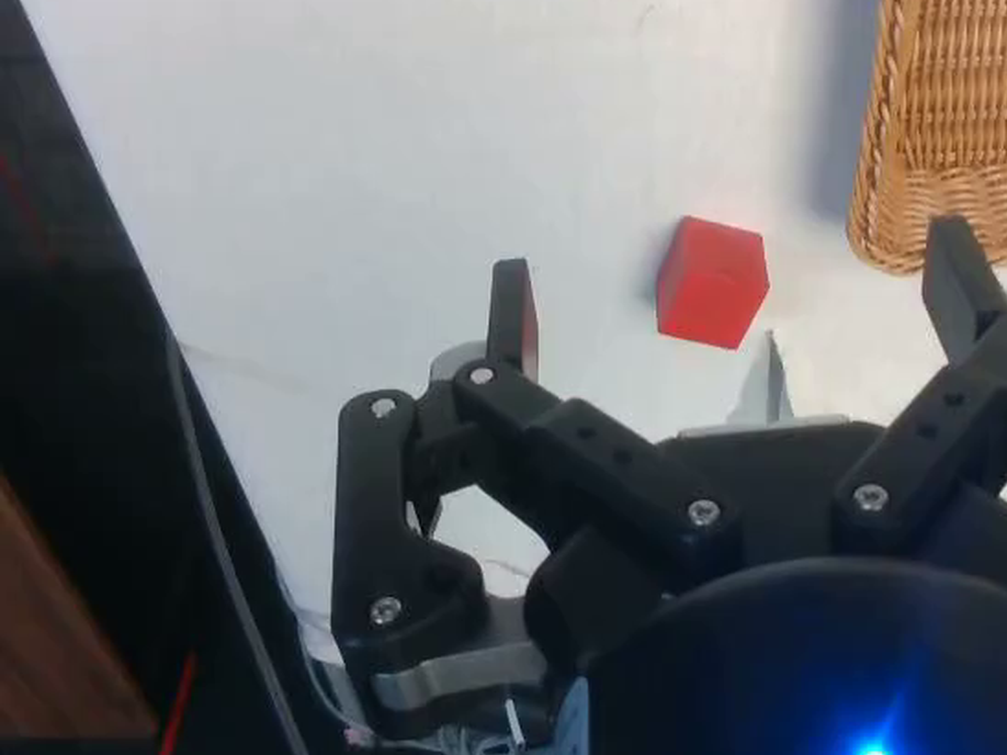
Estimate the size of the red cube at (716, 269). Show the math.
Actual size ≈ 6.7 cm
Edge pixels: (697, 340), (728, 227)
Size in pixels = sqrt((728 - 697)^2 + (340 - 227)^2) = 117 px
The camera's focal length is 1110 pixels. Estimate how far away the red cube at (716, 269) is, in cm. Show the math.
Depth = focal length * actual size / size in pixels = 1110 * 6.7 / 117 = 63.6 cm
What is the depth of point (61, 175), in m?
1.480
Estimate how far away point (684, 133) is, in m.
0.598
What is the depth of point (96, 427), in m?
1.464
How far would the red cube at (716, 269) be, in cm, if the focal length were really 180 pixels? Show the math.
Depth = focal length * actual size / size in pixels = 180 * 6.7 / 117 = 10.3 cm
